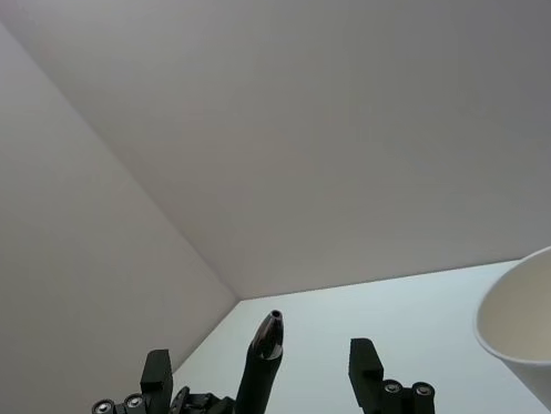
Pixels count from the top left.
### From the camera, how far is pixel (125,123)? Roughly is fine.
It's roughly 77 centimeters from the lens.

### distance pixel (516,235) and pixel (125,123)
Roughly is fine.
Somewhere around 63 centimeters.

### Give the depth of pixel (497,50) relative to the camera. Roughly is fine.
It's about 35 centimeters away.

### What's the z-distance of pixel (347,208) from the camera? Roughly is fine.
I'd say 57 centimeters.

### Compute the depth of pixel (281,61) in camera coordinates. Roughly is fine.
It's 49 centimeters away.

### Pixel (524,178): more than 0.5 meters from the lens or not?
no

